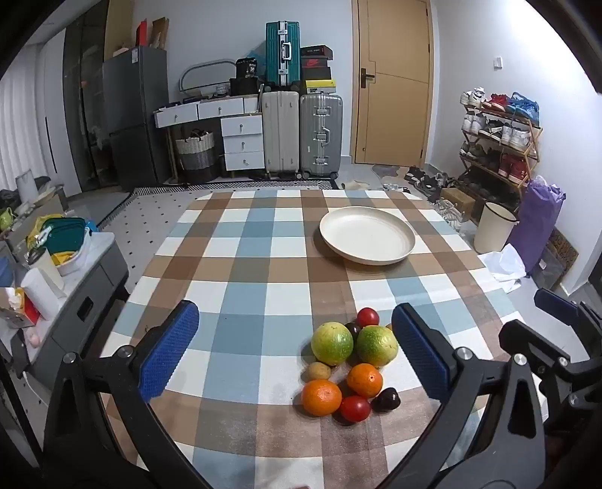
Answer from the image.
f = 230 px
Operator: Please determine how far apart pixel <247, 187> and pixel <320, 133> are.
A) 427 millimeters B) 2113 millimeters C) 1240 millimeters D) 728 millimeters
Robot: D
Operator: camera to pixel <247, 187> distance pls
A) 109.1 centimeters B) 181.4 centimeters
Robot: B
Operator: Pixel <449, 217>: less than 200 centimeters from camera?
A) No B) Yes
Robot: B
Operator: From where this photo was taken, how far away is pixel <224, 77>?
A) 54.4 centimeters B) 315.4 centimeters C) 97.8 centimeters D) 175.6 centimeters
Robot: D
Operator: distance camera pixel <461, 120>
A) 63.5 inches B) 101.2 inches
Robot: A
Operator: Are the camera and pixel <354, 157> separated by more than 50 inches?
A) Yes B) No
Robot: A
